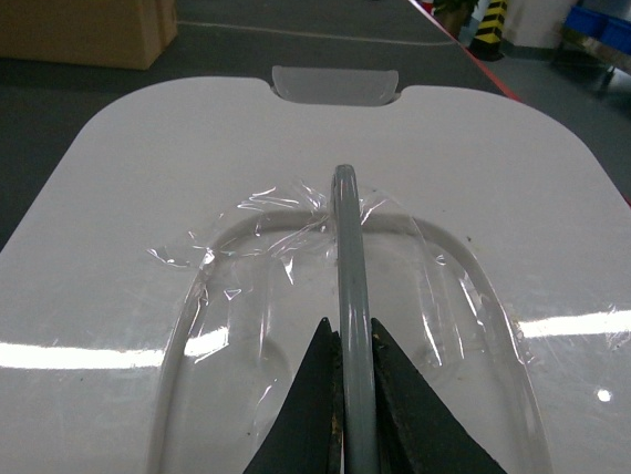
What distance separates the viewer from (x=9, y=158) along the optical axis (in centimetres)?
59.8

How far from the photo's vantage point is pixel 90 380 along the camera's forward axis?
0.384 feet

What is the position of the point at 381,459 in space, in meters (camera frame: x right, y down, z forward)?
(0.011, 0.037, 0.074)

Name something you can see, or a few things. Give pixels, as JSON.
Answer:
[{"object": "brown cardboard carton", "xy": [57, 11]}]

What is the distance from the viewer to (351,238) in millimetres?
106

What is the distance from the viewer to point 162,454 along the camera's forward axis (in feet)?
0.35

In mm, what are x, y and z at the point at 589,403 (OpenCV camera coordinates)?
(75, 46, 122)

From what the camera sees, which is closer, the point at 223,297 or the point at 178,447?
the point at 178,447

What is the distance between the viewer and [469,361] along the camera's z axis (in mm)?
128

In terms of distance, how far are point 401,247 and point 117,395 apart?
99mm

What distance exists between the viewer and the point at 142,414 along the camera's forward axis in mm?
112

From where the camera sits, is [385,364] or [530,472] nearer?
[385,364]

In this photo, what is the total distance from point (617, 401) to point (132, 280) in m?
0.14

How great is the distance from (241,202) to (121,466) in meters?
0.10

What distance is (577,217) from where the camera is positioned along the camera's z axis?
177mm

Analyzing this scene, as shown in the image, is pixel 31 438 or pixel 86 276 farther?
pixel 86 276

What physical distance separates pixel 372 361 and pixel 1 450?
9.3 centimetres

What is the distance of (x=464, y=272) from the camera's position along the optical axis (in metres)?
0.15
